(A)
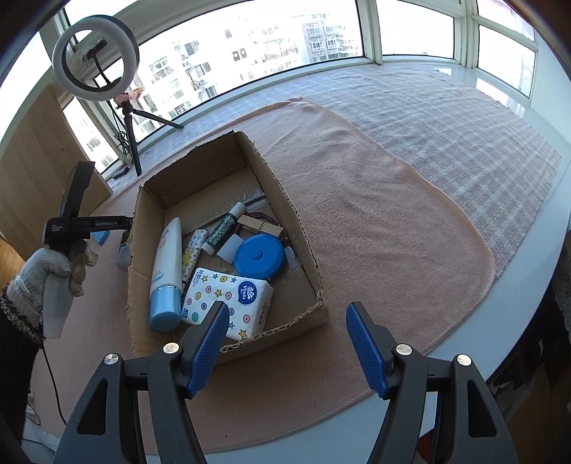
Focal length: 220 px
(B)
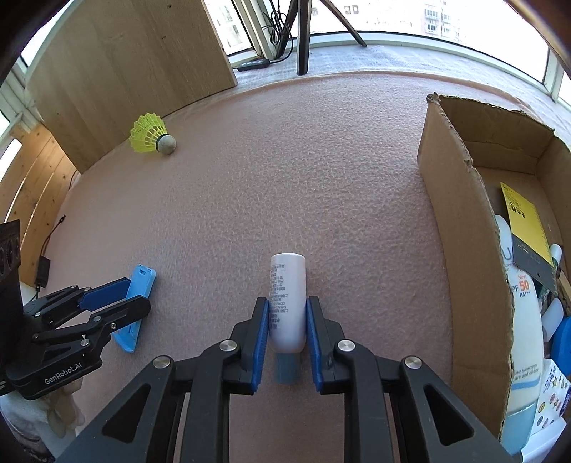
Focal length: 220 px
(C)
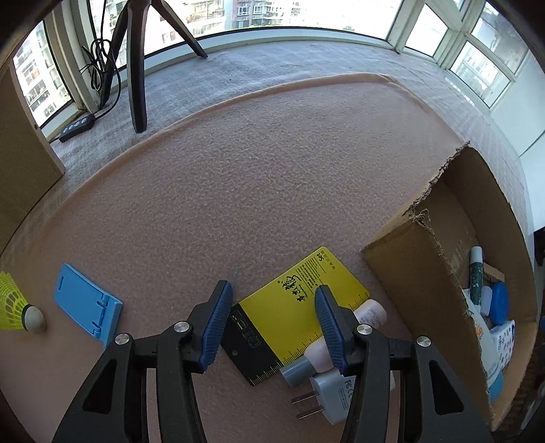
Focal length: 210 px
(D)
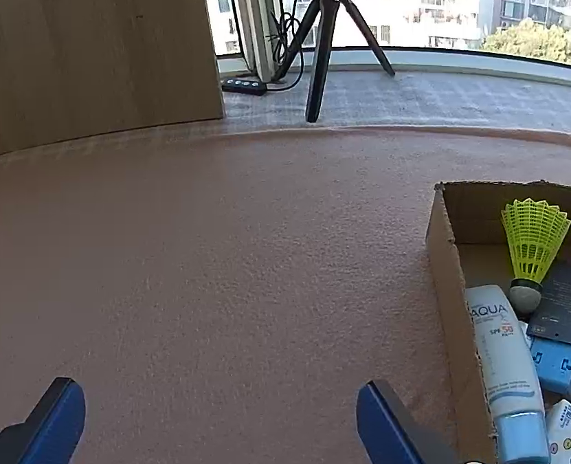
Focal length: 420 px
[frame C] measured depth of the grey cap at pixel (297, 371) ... 0.097 metres
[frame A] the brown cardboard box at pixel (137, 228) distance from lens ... 0.223 metres
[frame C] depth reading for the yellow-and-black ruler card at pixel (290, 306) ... 0.118 metres
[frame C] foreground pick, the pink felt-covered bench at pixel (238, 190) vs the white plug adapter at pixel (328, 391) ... the white plug adapter
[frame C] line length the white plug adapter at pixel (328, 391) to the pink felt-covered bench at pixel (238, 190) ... 0.143 metres
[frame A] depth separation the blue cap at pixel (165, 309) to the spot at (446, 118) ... 0.139 metres
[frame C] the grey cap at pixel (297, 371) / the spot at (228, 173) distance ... 0.142 metres
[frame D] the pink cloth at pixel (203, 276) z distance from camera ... 0.344 metres
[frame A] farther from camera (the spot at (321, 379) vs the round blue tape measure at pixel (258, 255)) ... the round blue tape measure at pixel (258, 255)
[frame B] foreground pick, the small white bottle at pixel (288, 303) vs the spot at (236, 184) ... the small white bottle at pixel (288, 303)
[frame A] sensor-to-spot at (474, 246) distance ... 0.176 metres
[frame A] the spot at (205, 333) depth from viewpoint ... 0.086 metres
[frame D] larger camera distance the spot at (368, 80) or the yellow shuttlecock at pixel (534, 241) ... the spot at (368, 80)
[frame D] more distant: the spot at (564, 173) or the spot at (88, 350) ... the spot at (564, 173)
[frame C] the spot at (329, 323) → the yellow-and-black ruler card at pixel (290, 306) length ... 0.036 metres
